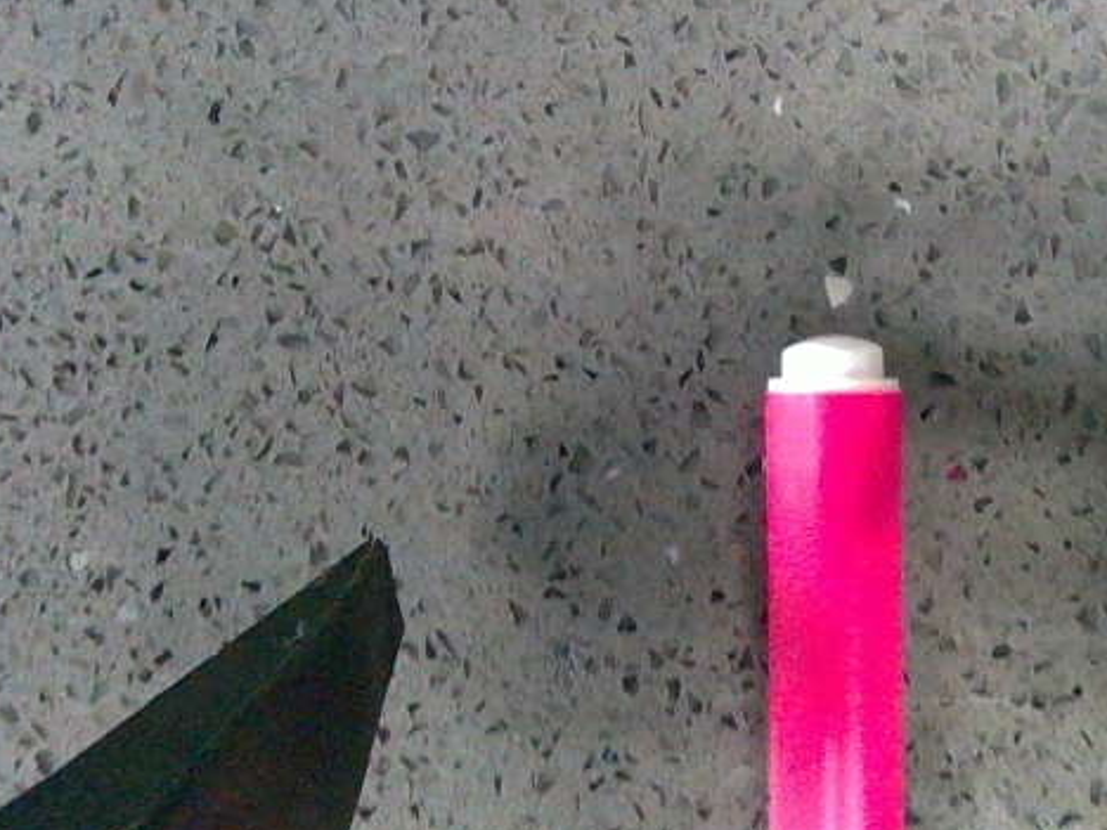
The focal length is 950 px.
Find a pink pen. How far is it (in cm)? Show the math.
Position in the image: (831, 400)
Edges: (770, 628), (903, 627)
Span in the image = sqrt((903 - 770)^2 + (628 - 627)^2) = 133 px
Actual span ≈ 1.4 cm
Depth = focal length * actual span / span in the image = 950 * 1.4 / 133 = 10.0 cm
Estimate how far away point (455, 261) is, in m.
0.11
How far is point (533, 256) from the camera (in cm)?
11.3
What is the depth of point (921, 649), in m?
0.11
